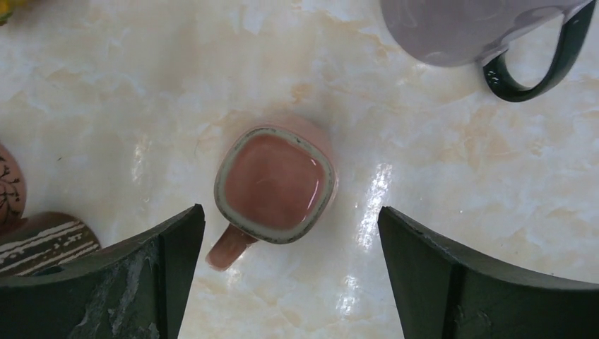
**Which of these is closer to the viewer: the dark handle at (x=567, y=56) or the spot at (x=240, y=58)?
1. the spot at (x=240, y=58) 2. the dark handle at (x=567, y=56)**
2.

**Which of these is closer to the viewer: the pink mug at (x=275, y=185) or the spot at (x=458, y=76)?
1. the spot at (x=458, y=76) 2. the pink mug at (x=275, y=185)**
2.

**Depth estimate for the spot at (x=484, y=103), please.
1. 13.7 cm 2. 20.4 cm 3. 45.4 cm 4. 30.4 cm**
2.

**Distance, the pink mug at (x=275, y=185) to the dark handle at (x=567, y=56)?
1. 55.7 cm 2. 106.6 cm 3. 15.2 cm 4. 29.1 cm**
3.

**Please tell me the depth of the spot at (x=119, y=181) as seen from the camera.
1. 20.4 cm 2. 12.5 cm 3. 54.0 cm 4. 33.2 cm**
1.

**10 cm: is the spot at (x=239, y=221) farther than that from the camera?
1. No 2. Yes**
2.

